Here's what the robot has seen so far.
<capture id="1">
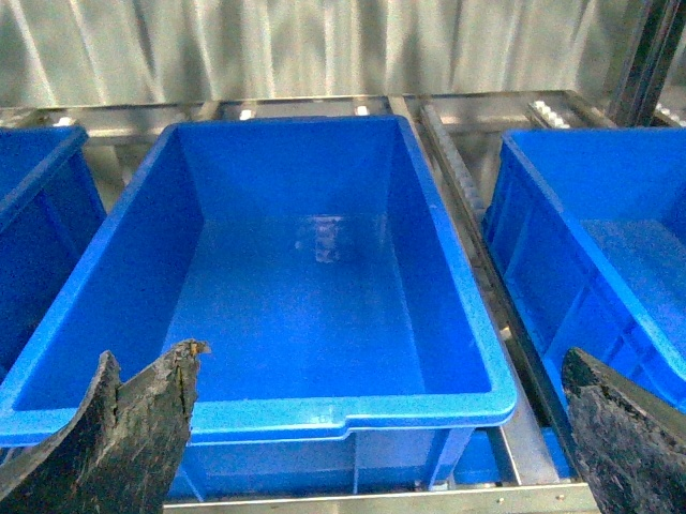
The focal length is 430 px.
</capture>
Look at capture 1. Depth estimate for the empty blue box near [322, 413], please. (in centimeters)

It's 27.1 cm away.

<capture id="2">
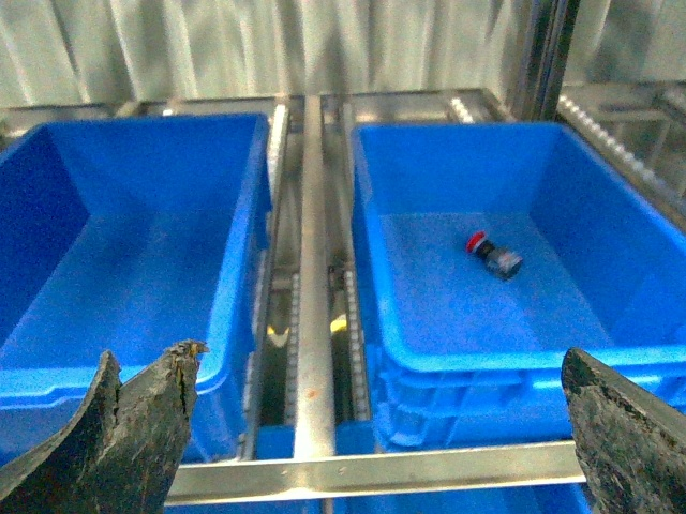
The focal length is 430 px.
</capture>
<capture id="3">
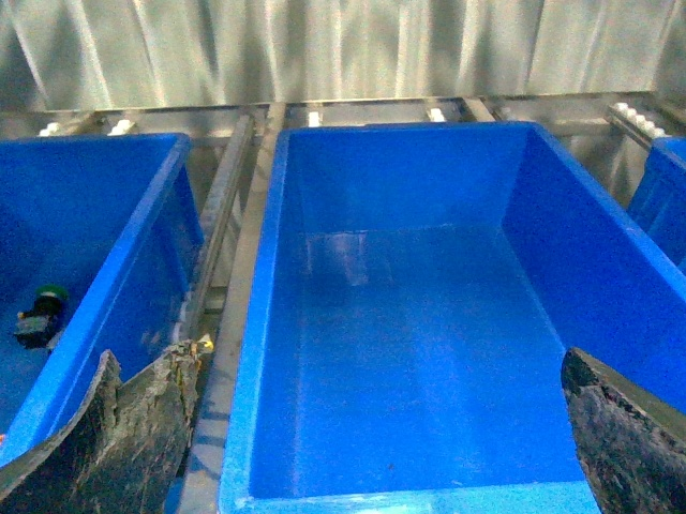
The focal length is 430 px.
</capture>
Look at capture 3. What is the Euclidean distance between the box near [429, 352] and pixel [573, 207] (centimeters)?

The distance is about 24.5 cm.

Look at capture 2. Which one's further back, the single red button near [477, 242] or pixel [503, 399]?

The farther one is the single red button near [477, 242].

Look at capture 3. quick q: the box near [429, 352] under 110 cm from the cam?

Yep

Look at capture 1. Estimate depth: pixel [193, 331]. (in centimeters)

Around 54.4 cm.

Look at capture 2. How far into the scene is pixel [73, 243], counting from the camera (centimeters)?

It's roughly 68.4 cm from the lens.

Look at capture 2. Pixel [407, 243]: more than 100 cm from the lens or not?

Nope

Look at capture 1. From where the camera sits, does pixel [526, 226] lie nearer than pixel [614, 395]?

Nope

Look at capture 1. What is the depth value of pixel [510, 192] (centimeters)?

Maybe 56.4 cm.

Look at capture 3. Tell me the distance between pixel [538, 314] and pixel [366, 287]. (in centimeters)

Close to 23.0 cm.

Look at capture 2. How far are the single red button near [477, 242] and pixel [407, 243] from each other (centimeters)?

Somewhere around 10.7 cm.

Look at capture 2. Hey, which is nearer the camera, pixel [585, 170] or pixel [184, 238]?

Pixel [585, 170], by the look of it.

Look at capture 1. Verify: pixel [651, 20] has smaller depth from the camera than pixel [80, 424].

Nope

